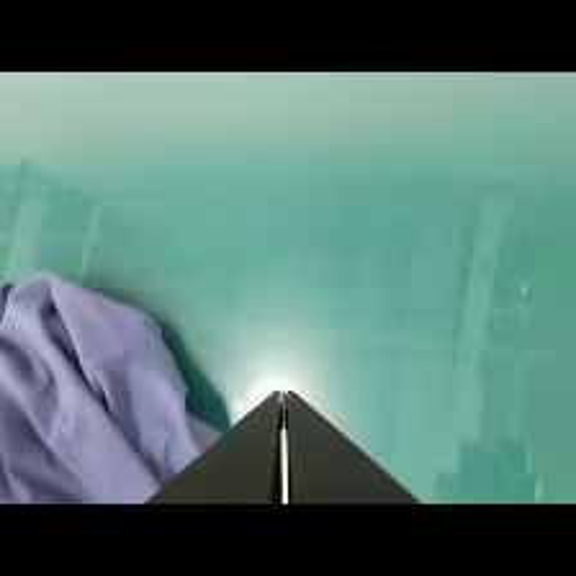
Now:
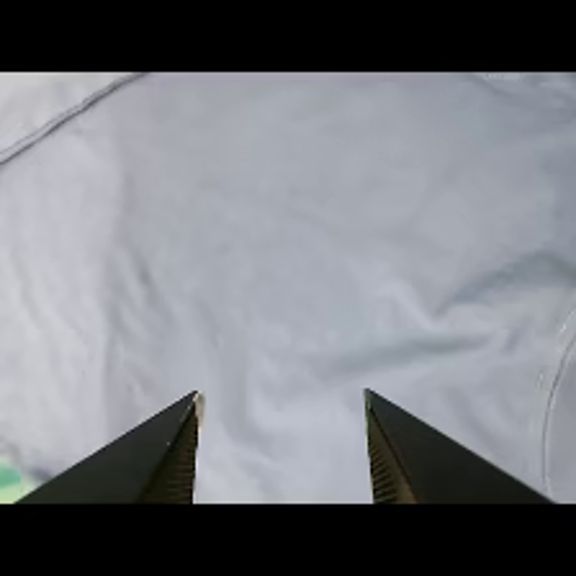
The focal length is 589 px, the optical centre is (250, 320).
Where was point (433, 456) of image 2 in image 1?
on the gripper
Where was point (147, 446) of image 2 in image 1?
on the gripper
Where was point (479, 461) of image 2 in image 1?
on the gripper
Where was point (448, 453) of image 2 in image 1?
on the gripper
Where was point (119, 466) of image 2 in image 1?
on the gripper
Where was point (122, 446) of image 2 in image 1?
on the gripper
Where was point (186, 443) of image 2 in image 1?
on the gripper
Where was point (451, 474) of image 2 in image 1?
on the gripper
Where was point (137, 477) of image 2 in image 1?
on the gripper
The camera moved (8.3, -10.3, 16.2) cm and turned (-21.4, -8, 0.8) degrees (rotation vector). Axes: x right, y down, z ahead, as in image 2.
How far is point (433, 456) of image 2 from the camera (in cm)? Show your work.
Match in image 1: it moves with the camera, so can't triangulate
Depth ≈ 12.7 cm
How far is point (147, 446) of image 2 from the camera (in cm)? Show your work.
Match in image 1: it moves with the camera, so can't triangulate
Depth ≈ 12.8 cm
